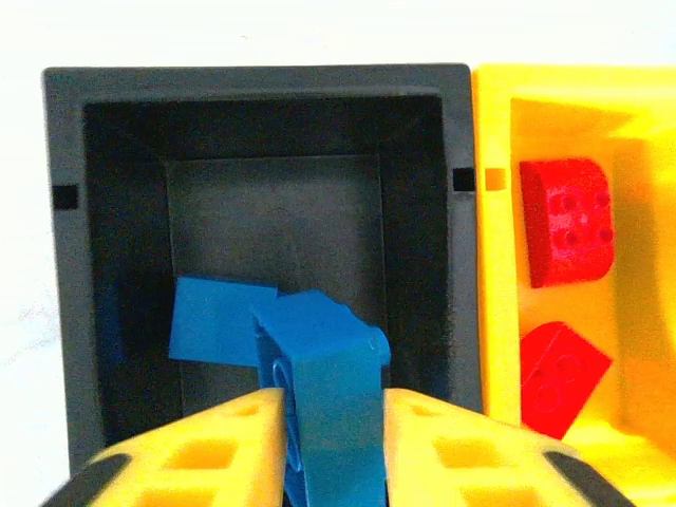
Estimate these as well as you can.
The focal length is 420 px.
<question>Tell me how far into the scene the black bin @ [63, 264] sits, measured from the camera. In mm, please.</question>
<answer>Somewhere near 111 millimetres.</answer>
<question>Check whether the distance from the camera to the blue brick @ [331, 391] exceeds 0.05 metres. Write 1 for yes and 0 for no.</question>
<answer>1</answer>
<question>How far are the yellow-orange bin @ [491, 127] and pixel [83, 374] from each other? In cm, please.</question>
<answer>Around 13.5 centimetres, point to point.</answer>
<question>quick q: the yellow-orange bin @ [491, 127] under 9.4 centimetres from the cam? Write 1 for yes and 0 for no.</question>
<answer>0</answer>
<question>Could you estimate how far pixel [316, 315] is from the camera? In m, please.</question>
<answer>That's 0.101 metres.</answer>
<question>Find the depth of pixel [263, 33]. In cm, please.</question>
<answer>Pixel [263, 33] sits about 19.1 centimetres away.</answer>
